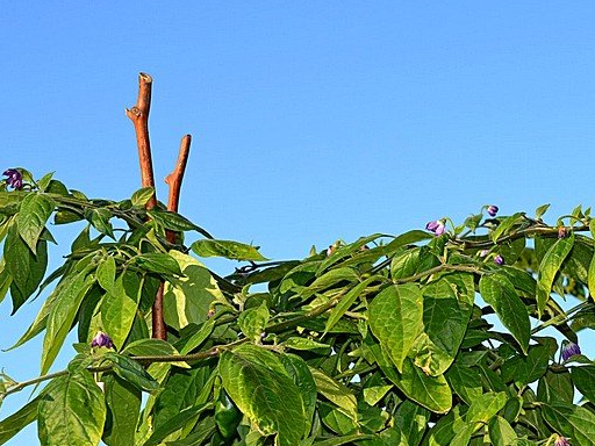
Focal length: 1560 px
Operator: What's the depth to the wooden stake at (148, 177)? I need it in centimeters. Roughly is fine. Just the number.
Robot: 136
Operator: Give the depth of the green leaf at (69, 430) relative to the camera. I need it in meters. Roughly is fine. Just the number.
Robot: 1.06
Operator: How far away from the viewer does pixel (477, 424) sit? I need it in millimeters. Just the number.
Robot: 1111
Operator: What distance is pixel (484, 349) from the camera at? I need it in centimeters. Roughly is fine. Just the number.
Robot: 122
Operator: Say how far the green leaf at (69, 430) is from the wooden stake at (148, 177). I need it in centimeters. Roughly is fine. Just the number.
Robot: 35
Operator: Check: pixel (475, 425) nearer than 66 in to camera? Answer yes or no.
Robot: yes
